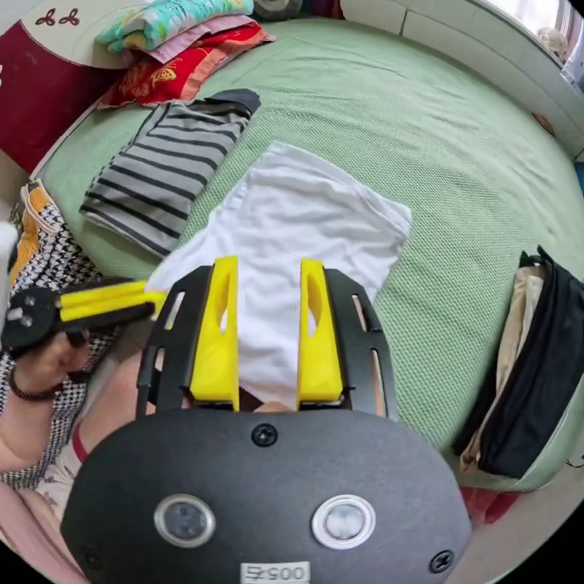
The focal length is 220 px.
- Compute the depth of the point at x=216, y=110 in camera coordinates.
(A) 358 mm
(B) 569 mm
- A
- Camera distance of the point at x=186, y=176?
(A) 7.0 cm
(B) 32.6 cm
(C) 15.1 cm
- B
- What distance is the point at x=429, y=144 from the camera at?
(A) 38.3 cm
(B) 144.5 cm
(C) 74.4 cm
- A
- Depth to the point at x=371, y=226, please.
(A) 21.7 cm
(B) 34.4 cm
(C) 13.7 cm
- B
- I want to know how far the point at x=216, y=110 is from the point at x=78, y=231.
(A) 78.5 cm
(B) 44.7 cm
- B
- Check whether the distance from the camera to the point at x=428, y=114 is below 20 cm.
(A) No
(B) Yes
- A
